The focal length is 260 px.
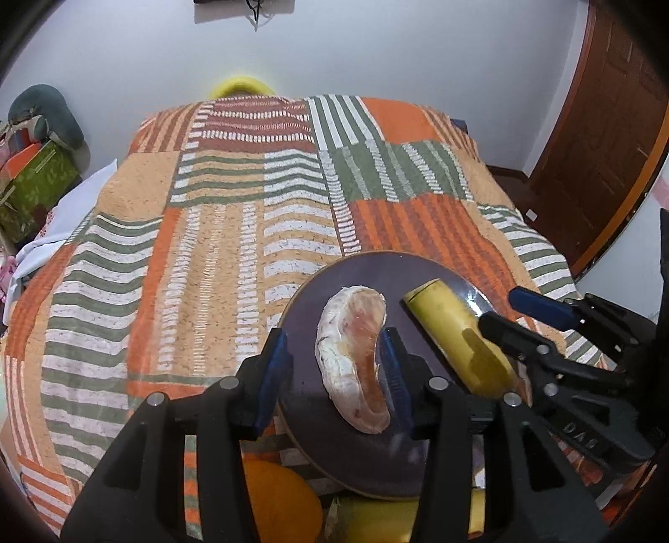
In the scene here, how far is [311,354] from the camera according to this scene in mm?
160

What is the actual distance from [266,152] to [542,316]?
0.362 metres

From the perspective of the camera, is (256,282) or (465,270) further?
(465,270)

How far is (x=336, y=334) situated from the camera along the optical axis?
15.6 centimetres

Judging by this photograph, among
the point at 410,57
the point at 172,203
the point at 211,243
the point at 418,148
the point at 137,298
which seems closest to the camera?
the point at 137,298

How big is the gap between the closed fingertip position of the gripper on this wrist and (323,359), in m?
0.026

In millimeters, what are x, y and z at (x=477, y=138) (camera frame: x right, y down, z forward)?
(933, -860, 1347)

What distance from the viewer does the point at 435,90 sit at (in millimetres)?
1052

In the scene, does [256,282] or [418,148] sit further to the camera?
[418,148]

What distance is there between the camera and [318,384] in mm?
150

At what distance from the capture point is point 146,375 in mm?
138

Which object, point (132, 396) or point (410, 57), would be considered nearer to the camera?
point (132, 396)

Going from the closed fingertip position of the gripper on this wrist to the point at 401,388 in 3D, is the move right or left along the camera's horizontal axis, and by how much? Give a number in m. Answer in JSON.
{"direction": "right", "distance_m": 0.022}

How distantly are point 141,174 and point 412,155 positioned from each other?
1.261ft

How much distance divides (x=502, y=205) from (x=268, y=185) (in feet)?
1.176

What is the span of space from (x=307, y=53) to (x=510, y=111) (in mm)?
1333

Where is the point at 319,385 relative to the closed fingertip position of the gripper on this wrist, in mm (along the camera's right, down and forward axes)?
(-10, 38, 19)

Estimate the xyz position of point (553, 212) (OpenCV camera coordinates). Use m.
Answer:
(1.658, -0.435, 1.400)

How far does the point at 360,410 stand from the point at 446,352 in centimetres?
8.1

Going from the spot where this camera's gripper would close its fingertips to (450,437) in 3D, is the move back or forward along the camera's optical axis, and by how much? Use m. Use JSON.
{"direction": "back", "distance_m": 0.080}

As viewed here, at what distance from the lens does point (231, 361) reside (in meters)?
0.162

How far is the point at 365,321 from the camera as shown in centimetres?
17.2

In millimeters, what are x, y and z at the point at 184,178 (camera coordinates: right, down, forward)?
(-191, -114, 269)

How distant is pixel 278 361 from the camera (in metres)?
0.094

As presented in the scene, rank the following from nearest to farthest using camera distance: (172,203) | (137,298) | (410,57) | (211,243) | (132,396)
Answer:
(132,396), (137,298), (211,243), (172,203), (410,57)

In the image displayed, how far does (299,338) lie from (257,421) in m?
0.101

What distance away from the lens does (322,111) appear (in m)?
0.402
